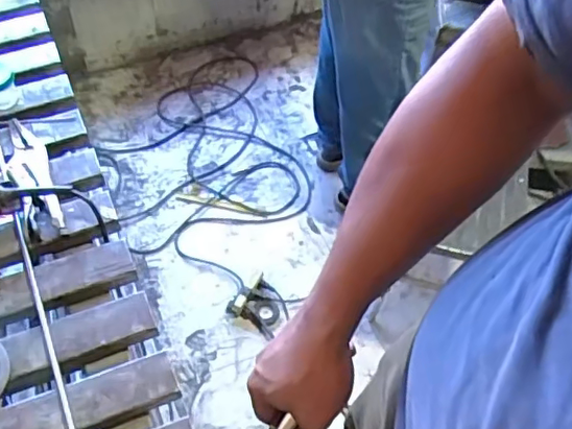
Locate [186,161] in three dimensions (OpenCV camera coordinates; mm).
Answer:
(-313, -163, 1863)

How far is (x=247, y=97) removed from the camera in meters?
2.009

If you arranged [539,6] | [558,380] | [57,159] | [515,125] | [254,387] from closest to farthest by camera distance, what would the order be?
[558,380]
[539,6]
[515,125]
[254,387]
[57,159]

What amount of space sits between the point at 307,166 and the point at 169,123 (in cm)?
47.8

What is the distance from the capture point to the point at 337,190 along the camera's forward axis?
69.69 inches

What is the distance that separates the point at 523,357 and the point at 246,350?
1.241 metres

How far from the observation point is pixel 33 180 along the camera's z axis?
0.715 meters

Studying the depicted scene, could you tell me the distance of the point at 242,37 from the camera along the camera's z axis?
211.0cm

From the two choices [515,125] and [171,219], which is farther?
[171,219]

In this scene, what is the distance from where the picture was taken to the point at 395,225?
459mm

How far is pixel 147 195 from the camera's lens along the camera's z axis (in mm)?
1777

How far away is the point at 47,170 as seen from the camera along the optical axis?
0.738 m

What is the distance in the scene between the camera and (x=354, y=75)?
1.262 m

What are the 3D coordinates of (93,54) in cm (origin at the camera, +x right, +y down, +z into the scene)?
(-63.6, -52.1, 197.0)

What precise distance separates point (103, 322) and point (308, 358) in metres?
0.253

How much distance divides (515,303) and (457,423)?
76 mm

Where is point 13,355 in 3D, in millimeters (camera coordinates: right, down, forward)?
(-286, 147, 599)

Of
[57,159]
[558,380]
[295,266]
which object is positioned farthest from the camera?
[295,266]

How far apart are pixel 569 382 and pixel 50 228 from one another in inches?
22.36

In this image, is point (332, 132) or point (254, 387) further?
point (332, 132)

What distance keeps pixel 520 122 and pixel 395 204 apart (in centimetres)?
10.1

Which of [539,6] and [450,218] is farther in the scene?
[450,218]

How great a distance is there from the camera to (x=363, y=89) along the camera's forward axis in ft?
4.249
